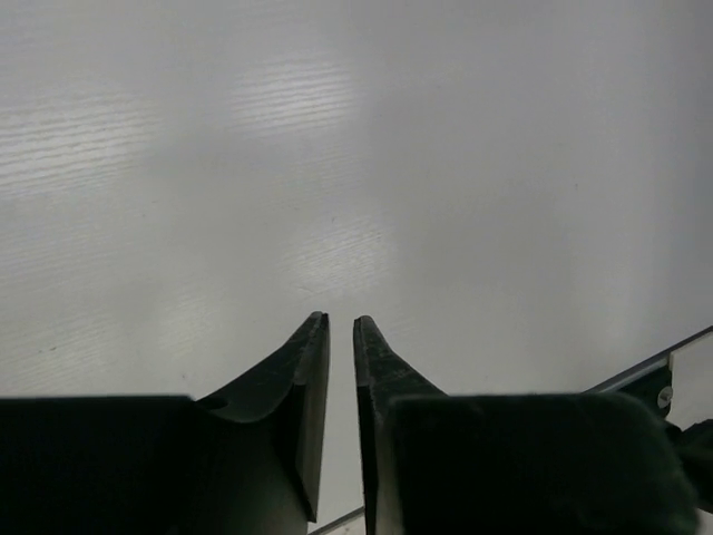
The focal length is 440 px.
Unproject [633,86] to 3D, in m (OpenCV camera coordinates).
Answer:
(0.260, -0.178, 0.409)

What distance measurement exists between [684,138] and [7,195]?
591 mm

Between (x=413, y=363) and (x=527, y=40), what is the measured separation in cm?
28.6

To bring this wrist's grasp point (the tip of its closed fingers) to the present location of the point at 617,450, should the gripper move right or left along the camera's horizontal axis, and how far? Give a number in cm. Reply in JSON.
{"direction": "right", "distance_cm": 2.5}

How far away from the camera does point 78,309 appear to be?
273mm

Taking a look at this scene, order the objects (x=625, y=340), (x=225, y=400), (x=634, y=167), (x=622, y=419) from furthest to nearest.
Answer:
(x=625, y=340) → (x=634, y=167) → (x=225, y=400) → (x=622, y=419)

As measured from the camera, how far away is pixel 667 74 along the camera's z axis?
1.388 ft

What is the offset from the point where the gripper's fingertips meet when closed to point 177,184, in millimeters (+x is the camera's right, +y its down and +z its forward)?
(-111, -73, 128)

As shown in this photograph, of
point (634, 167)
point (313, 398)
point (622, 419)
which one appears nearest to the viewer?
point (622, 419)

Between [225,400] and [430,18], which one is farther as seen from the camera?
[430,18]

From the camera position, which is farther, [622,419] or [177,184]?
[177,184]

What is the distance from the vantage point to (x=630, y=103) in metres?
0.41

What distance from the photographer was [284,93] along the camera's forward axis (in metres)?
0.29

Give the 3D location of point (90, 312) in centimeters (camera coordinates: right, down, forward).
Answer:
(-17.2, 2.5, 27.6)

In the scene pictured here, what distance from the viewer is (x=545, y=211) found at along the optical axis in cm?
40.3

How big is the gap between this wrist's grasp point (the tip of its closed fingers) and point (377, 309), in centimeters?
21.0

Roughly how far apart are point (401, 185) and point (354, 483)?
0.27 meters

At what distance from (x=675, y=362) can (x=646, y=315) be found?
94mm

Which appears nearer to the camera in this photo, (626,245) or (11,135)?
(11,135)

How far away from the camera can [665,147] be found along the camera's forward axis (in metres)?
0.45

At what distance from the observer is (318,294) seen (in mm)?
334

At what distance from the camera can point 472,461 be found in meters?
0.03

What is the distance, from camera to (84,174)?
0.26m

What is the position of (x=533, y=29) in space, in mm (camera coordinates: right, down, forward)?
(141, -199, 352)

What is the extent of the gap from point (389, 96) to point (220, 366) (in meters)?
0.23

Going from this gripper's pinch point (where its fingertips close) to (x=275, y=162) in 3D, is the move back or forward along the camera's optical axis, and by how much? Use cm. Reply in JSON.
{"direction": "forward", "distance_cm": 14.9}

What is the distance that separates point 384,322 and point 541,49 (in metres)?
0.26
